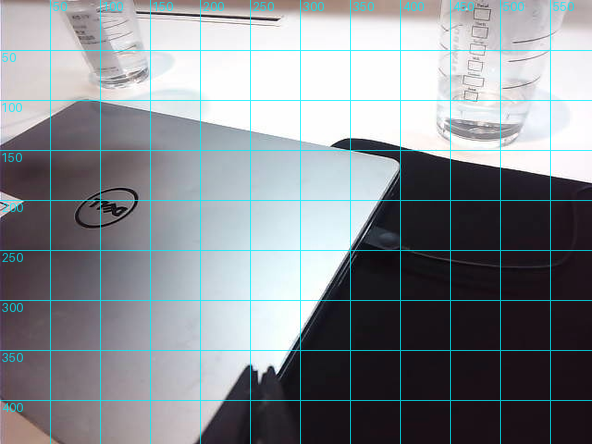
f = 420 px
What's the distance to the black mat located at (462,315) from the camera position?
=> 0.210 m
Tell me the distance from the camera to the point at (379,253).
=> 0.239 m
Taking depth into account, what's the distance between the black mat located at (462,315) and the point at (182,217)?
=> 0.170 m
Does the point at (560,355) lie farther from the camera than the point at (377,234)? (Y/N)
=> N
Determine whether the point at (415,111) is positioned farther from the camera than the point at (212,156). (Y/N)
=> Y
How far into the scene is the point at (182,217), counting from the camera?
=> 0.263 m
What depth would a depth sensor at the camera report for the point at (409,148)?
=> 0.339 m
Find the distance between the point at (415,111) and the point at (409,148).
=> 0.060 m
